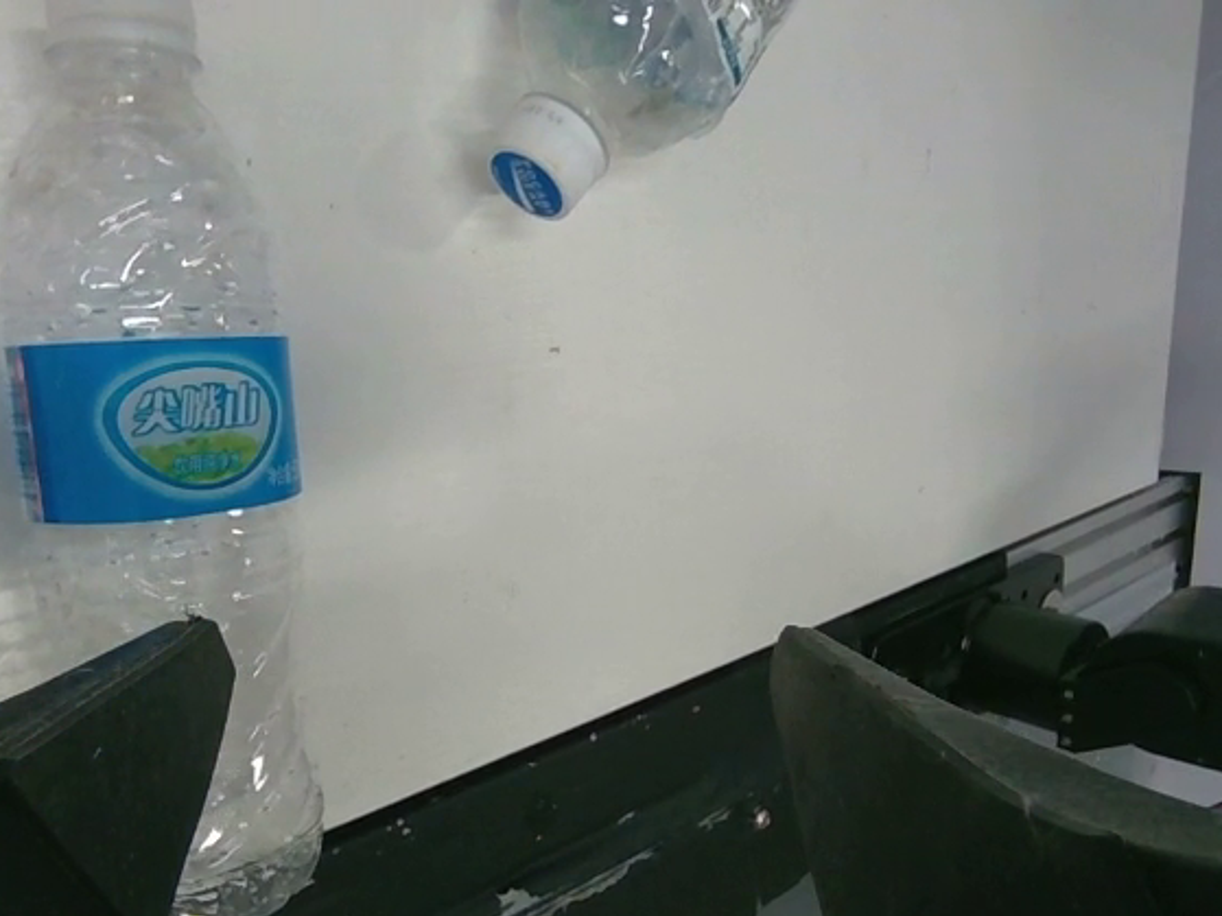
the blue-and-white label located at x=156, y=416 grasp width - 4 cm
